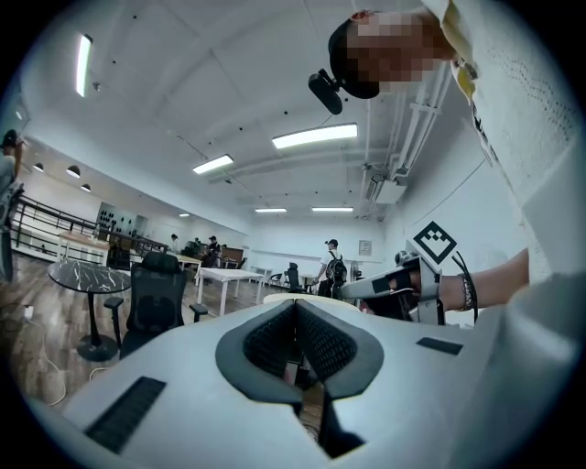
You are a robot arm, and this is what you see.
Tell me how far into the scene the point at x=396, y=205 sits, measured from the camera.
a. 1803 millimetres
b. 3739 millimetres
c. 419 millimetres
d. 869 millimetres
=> b
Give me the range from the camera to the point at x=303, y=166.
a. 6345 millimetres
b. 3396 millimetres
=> b
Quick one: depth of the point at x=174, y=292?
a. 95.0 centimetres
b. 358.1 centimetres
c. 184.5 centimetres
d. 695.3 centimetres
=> a
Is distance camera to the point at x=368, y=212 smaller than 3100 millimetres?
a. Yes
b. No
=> b
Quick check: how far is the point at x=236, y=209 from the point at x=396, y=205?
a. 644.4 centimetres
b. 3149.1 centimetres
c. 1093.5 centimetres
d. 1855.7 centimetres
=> a
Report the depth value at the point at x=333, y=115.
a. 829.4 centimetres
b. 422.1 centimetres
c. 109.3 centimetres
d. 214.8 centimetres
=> d
